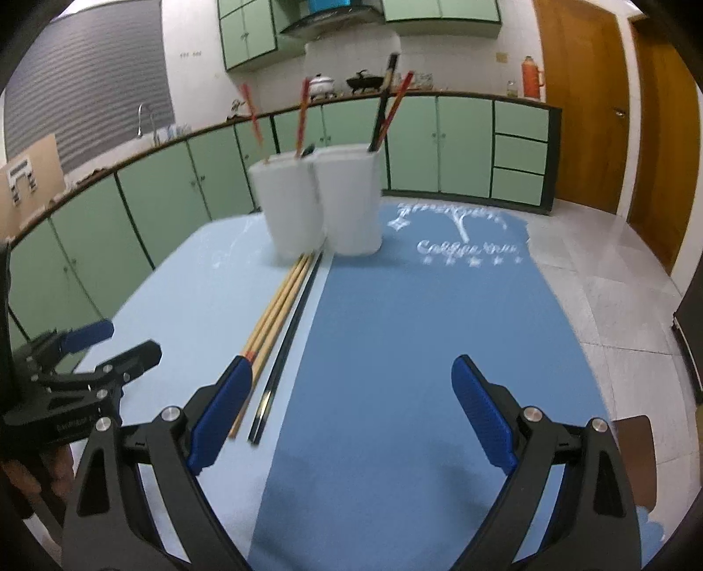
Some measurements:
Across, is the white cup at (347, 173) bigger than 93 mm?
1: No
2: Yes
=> 1
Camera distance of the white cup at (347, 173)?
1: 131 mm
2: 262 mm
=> 2
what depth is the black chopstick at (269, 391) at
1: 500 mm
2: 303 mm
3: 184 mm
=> 3
